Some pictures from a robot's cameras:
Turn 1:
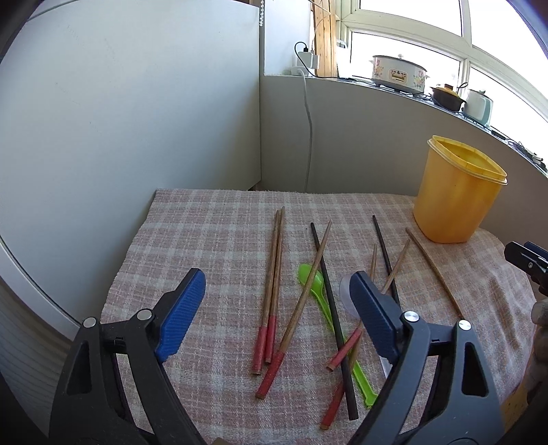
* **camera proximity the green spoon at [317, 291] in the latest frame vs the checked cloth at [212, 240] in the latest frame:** the green spoon
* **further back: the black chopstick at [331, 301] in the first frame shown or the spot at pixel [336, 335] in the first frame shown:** the black chopstick at [331, 301] in the first frame shown
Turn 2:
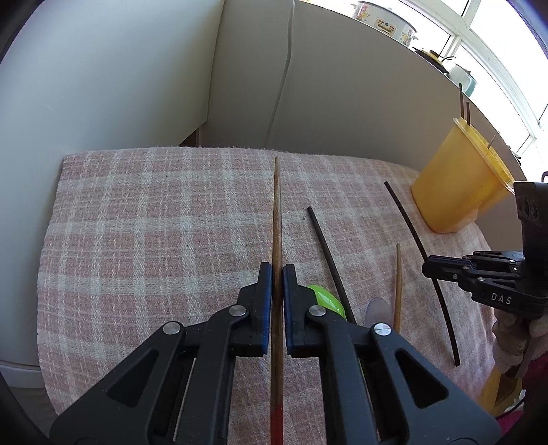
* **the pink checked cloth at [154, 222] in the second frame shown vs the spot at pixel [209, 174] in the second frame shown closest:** the pink checked cloth at [154, 222] in the second frame shown
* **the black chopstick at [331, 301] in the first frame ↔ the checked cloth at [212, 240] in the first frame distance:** 163 millimeters
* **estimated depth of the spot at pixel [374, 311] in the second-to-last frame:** 78 millimeters
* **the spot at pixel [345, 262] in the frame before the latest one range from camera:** 240 millimeters
